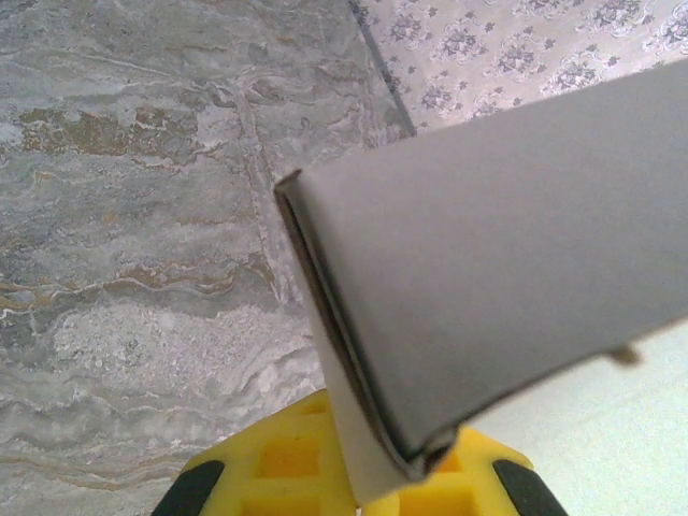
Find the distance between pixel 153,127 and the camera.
about 296 mm
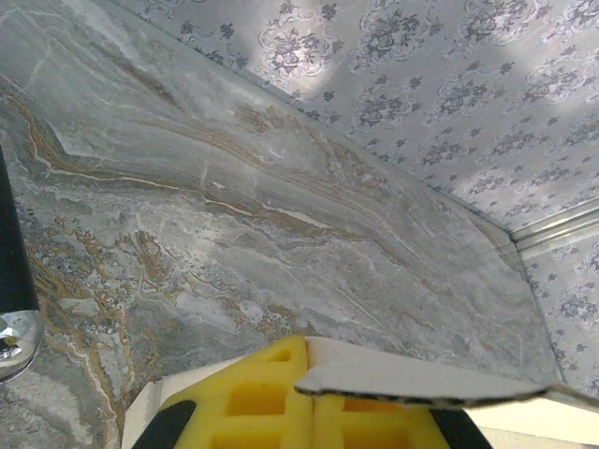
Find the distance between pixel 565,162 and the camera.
about 488 mm
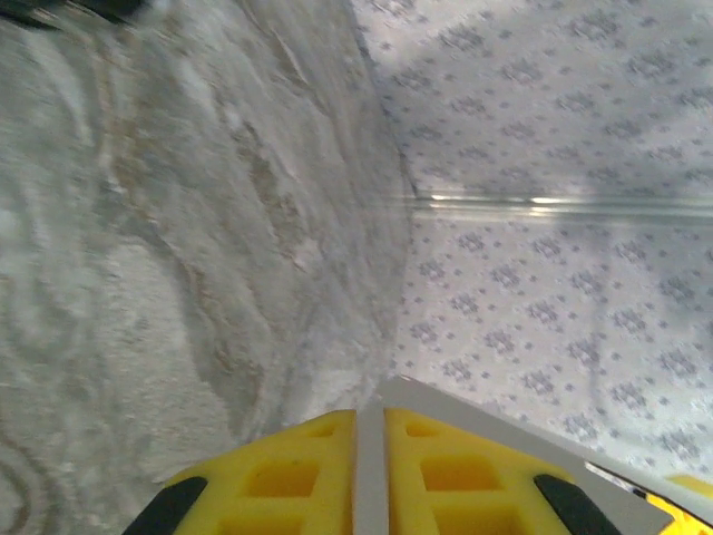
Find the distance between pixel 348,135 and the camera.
about 446 mm
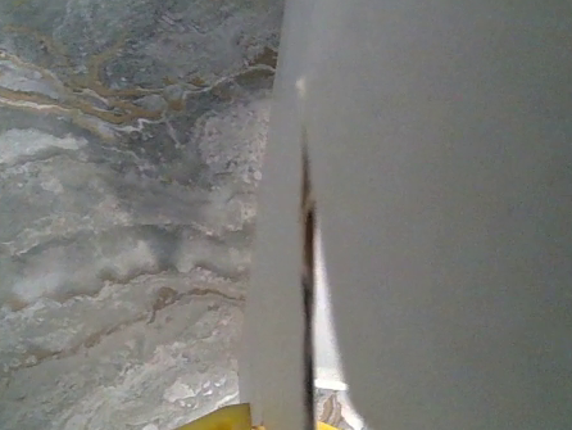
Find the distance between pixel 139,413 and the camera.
about 167 mm
